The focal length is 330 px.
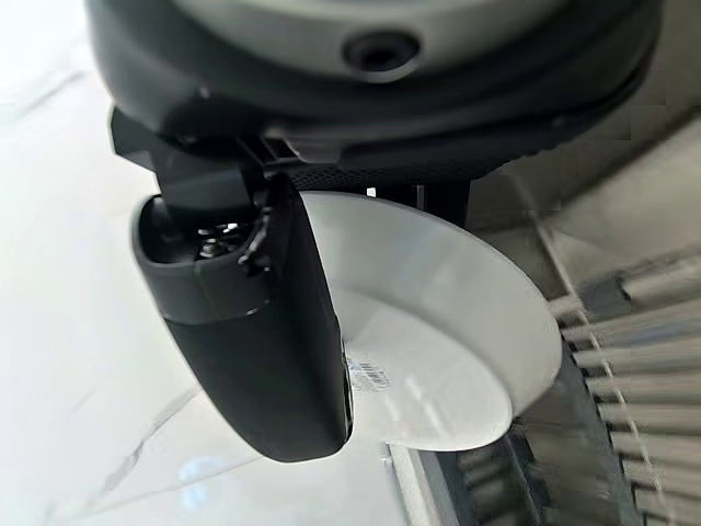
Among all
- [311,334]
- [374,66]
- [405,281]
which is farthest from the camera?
[405,281]

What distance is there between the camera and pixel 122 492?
34.3cm

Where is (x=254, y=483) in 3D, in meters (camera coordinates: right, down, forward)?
(-0.104, 0.232, 0.367)

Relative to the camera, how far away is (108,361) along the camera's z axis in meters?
0.380

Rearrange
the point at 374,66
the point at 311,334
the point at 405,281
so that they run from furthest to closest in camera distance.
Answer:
1. the point at 405,281
2. the point at 311,334
3. the point at 374,66

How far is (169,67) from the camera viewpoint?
0.136 ft

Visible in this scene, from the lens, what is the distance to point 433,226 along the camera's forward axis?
0.115m

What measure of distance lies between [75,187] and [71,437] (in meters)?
0.306

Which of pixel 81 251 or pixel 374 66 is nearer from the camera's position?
pixel 374 66

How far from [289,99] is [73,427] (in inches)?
18.04

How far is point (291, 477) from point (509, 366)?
33.7cm

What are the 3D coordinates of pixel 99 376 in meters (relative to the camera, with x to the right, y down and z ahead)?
(-0.281, 0.114, 0.373)

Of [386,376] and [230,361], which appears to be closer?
[230,361]

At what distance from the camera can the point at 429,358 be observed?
13.1 cm

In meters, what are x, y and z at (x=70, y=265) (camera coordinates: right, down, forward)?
(-0.338, -0.011, 0.403)

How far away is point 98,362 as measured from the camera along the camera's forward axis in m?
0.377

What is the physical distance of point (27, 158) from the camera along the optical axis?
0.434 m

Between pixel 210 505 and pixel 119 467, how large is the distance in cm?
10.4

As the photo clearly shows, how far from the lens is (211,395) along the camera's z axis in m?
0.069

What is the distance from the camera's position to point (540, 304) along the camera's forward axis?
0.128 metres

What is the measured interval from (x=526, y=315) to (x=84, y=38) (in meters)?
0.722

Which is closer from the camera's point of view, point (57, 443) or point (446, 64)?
point (446, 64)
